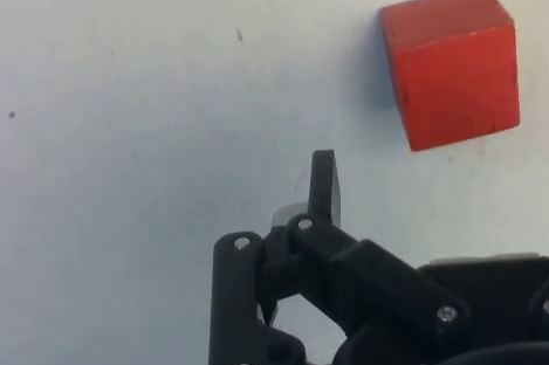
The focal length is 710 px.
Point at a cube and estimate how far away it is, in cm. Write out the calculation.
Position in the image: (450, 64)
Opposite edges: (392, 80), (516, 51)
Size in pixels = sqrt((516 - 392)^2 + (80 - 51)^2) = 127 px
True size ≈ 5.1 cm
Depth = focal length * true size / size in pixels = 710 * 5.1 / 127 = 28.5 cm
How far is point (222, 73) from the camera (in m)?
0.33
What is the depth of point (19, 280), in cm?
39.2
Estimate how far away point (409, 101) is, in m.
0.30
